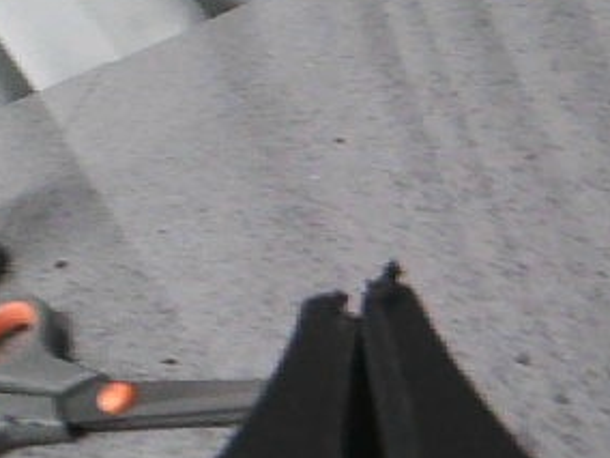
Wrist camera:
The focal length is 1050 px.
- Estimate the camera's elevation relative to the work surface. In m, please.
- 0.167m
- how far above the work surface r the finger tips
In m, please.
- 0.099m
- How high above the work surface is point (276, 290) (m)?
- 0.000m
